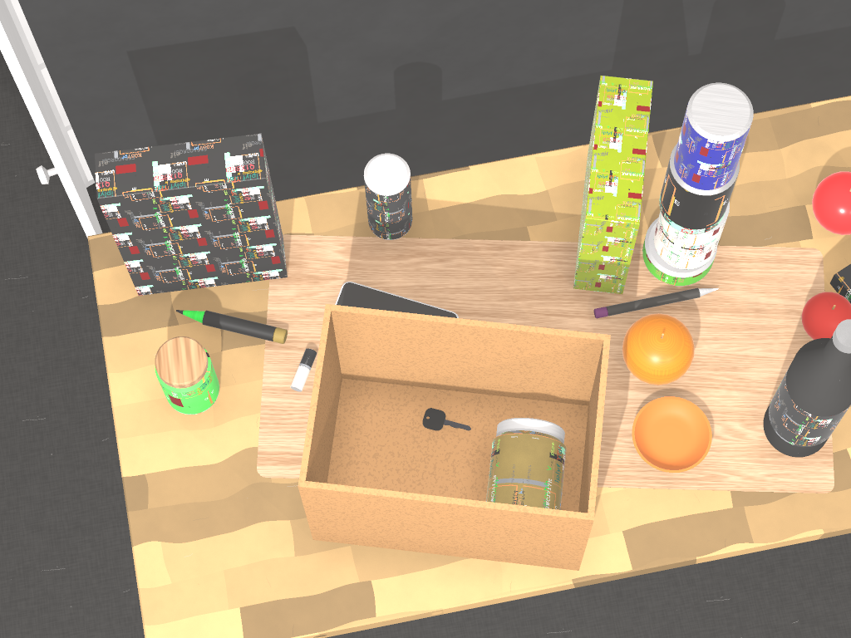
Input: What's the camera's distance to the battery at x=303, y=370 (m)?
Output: 2.09 m
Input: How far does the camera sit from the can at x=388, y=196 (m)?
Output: 2.04 m
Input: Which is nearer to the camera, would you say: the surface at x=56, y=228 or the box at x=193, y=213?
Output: the box at x=193, y=213
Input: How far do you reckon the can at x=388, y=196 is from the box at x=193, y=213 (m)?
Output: 0.23 m
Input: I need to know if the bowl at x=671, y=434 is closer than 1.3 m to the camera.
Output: no
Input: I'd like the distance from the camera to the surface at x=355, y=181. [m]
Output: 2.62 m
